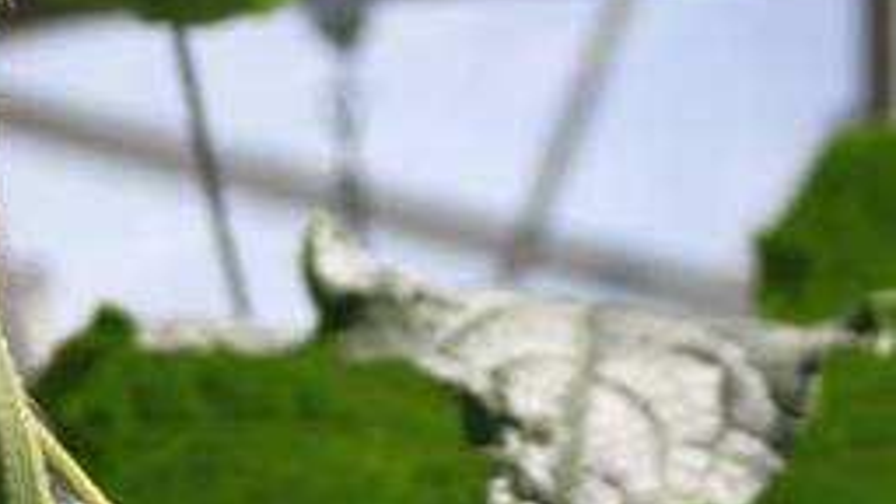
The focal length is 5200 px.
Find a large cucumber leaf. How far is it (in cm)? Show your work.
Position in the image: (271, 446)
Endpoints: (40, 390), (481, 502)
Size in the image = √((481 - 40)² + (502 - 390)²) = 455 px
Real size ≈ 11.8 cm
Depth = focal length × real size / size in the image = 5200 × 11.8 / 455 = 134.9 cm
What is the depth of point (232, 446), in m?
1.35
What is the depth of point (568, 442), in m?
1.20
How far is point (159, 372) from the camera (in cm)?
133.8
